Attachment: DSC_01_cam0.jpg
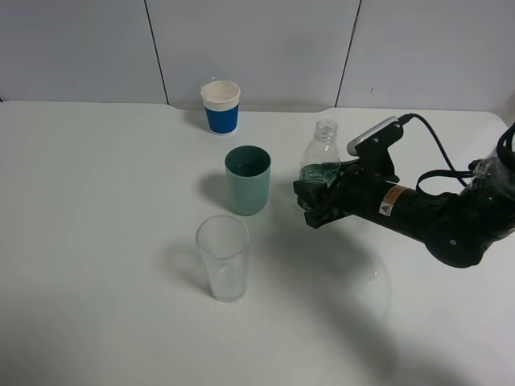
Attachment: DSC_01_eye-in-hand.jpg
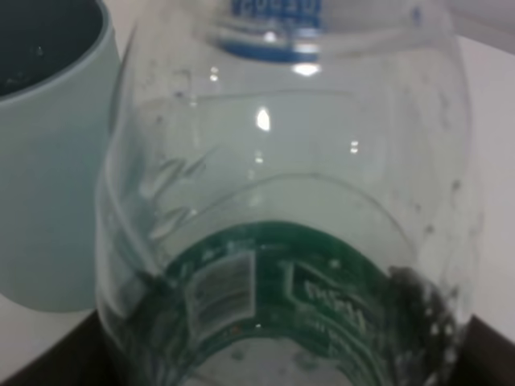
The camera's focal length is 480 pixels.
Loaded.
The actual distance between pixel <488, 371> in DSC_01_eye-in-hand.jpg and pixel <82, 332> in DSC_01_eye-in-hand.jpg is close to 7 cm.
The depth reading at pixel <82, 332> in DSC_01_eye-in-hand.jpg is 9 cm.
